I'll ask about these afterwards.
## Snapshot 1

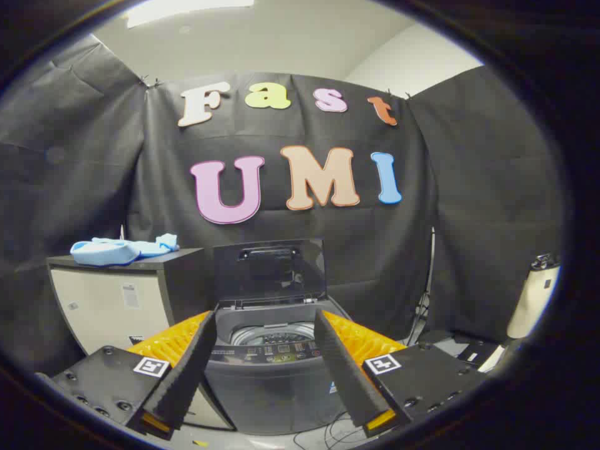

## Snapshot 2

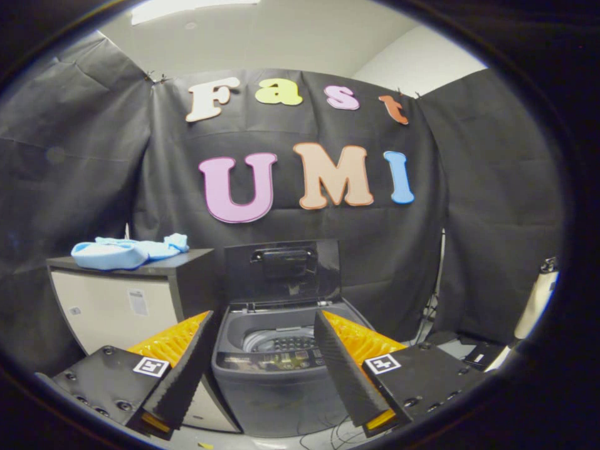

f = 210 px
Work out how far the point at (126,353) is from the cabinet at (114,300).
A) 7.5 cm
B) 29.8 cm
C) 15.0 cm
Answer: B
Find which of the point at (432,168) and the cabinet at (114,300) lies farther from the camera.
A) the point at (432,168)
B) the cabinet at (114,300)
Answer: A
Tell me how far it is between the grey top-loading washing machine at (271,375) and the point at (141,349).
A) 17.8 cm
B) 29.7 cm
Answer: B
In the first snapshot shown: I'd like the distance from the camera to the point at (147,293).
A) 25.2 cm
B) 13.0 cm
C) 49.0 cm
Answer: A
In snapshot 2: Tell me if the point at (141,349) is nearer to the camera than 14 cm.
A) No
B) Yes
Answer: B
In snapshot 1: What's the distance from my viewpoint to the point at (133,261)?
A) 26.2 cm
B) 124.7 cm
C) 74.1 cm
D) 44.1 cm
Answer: A
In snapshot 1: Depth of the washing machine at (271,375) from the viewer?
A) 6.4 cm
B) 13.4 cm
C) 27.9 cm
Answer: C
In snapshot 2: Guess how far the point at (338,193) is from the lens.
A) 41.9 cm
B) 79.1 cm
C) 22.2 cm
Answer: B
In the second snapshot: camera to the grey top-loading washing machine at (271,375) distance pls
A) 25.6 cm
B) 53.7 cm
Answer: A
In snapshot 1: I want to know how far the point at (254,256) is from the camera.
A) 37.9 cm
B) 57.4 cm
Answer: B
